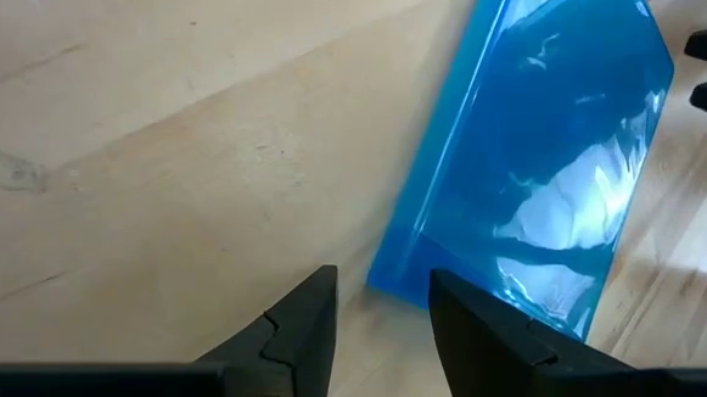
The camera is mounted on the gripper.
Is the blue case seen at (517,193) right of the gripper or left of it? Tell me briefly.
Right, I think.
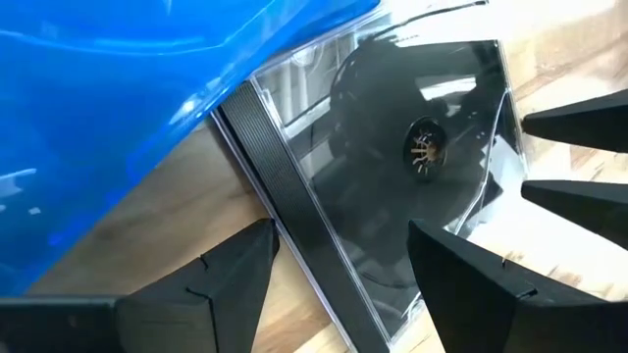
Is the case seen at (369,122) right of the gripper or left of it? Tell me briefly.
Right, I think.
